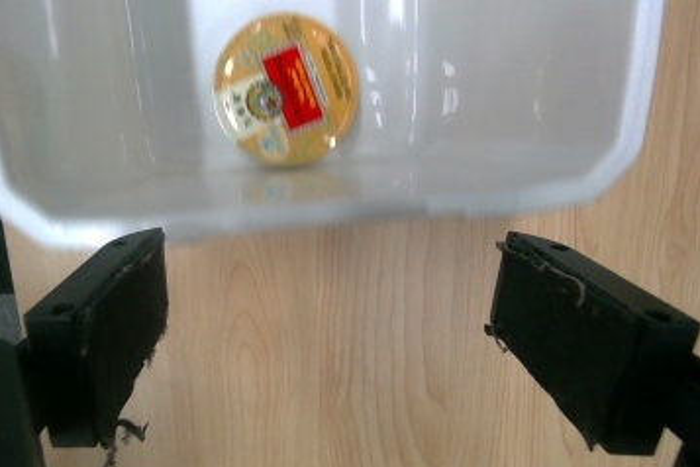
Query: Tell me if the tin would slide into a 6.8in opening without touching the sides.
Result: Yes
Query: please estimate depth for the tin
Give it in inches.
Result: 8in
